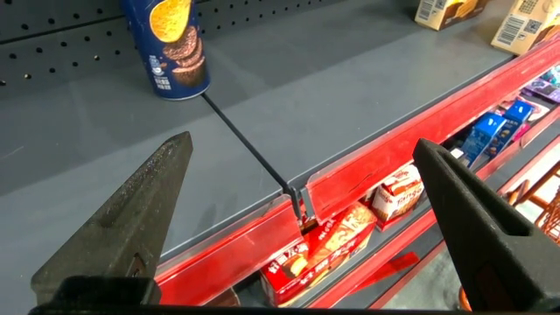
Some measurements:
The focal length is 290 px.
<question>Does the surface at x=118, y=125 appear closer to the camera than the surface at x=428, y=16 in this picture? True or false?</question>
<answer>True</answer>
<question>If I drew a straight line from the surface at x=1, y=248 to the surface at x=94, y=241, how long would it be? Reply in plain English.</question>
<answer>Measured point to point, the surface at x=1, y=248 and the surface at x=94, y=241 are 0.180 m apart.</answer>
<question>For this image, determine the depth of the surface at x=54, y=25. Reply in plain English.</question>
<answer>The scene depth at the surface at x=54, y=25 is 0.320 m.</answer>
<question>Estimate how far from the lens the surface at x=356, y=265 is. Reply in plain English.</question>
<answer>The surface at x=356, y=265 is at a depth of 0.612 m.</answer>
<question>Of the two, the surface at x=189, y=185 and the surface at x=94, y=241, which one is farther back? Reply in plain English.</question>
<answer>Between the surface at x=189, y=185 and the surface at x=94, y=241, the object deeper in the scene is the surface at x=189, y=185.</answer>
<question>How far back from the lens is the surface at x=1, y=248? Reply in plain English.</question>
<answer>The surface at x=1, y=248 sits 0.186 m from the camera.</answer>
